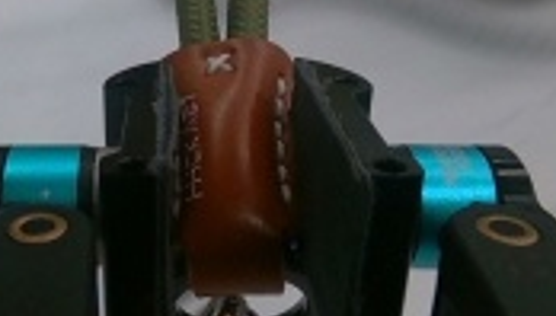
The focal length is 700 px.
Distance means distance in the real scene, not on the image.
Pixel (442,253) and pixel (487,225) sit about 0.2 inches from each other.
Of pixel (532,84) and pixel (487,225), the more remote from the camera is pixel (532,84).
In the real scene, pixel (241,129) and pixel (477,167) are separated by 1.3 inches, point to point.
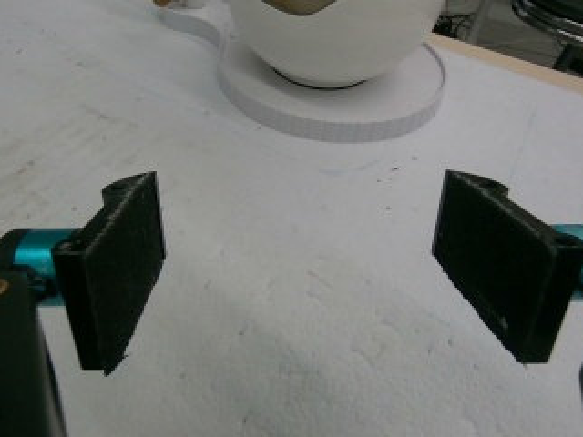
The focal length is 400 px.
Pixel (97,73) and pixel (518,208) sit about 11.5 inches from each other.
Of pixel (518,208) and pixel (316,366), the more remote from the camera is pixel (316,366).
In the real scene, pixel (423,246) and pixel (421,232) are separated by 0.4 inches, point to point.
